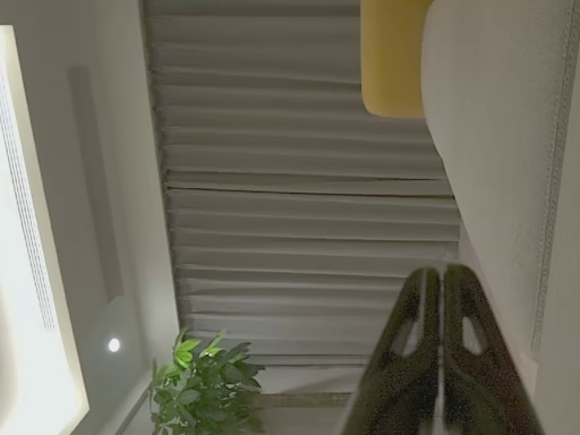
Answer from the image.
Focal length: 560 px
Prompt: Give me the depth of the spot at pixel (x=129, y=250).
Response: 4.3 m

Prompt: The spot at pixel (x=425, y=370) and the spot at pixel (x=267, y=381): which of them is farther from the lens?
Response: The spot at pixel (x=267, y=381)

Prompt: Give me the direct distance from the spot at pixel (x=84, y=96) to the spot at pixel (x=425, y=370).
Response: 4.0 m

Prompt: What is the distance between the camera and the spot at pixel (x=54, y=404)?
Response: 3.8 m

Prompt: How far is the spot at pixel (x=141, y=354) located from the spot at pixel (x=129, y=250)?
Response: 0.8 m

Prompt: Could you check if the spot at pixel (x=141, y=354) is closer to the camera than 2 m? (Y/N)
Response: N

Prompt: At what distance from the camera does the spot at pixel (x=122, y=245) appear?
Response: 4.3 m

